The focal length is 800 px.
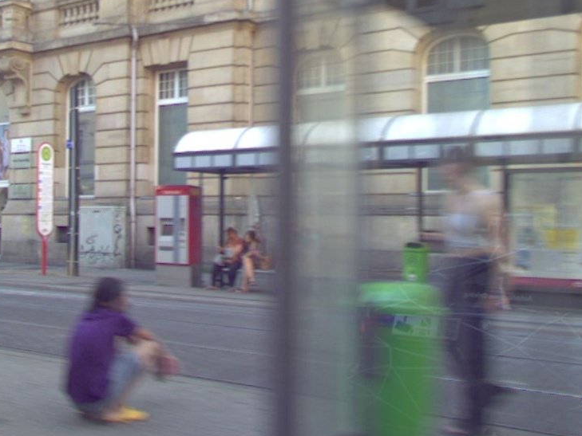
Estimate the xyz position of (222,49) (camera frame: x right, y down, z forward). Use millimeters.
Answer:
(-1785, -4159, 20089)

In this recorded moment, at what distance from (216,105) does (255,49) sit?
1.72 meters

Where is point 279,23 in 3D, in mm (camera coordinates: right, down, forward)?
(-50, -689, 2906)

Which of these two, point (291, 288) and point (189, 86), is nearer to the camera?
point (291, 288)

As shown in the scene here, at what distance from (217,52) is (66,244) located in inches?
277

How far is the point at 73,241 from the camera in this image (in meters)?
18.6

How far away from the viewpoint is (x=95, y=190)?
21.8m

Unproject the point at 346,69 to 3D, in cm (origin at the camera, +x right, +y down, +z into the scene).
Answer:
(124, -341, 1903)

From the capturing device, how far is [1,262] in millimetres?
23353

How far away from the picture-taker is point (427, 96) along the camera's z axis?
18.5 m

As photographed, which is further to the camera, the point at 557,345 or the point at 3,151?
the point at 3,151

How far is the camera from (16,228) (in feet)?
75.9

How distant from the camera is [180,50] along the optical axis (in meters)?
20.7

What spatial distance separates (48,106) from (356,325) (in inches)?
584

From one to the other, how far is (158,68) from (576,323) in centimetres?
1350

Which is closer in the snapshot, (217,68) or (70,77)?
(217,68)

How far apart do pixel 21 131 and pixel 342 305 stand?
1440cm

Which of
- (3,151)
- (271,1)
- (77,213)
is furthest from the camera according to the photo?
(3,151)

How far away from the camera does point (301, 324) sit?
11257 mm

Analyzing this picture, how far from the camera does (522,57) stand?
56.1 feet

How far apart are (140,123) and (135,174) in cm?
135

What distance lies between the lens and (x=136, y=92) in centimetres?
2141

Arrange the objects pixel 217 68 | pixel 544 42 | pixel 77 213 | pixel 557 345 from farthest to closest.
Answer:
1. pixel 217 68
2. pixel 77 213
3. pixel 544 42
4. pixel 557 345
